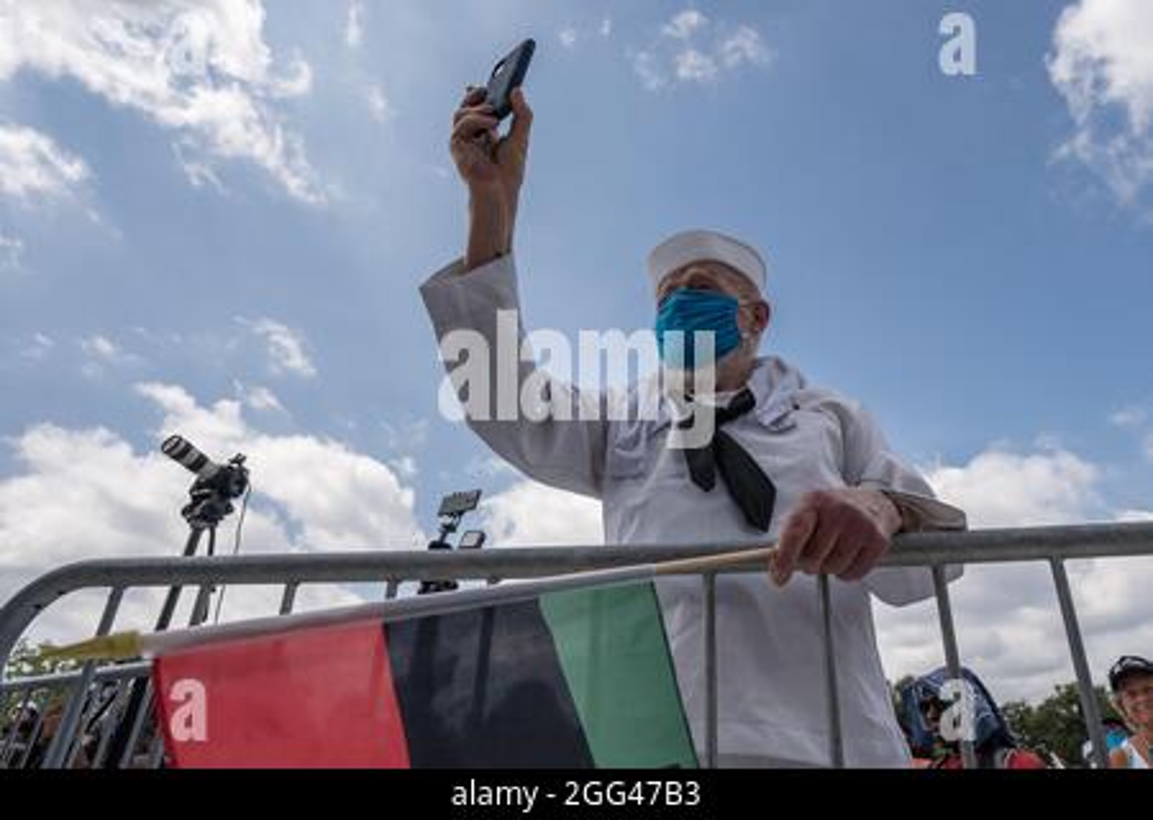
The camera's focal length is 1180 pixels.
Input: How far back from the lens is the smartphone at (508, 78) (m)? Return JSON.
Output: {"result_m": 1.940}
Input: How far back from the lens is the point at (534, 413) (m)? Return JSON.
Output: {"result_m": 1.922}
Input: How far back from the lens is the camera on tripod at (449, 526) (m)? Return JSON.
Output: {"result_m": 4.064}
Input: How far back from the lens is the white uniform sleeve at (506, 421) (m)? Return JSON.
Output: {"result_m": 1.924}
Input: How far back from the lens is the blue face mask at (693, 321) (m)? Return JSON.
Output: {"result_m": 2.010}
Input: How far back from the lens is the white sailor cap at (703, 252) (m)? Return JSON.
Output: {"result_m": 2.243}
